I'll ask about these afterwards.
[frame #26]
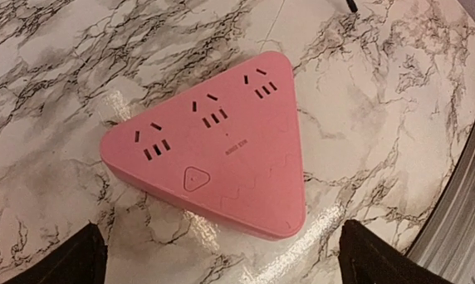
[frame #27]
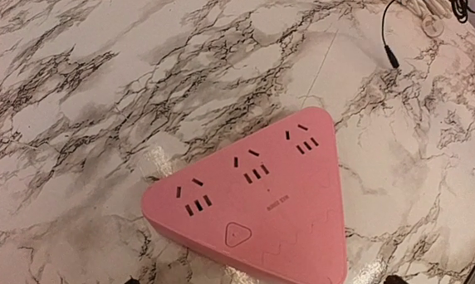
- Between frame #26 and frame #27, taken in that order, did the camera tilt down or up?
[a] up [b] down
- [a]
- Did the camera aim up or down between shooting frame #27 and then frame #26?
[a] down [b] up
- [a]
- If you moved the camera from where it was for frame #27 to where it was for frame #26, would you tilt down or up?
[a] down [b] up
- [a]
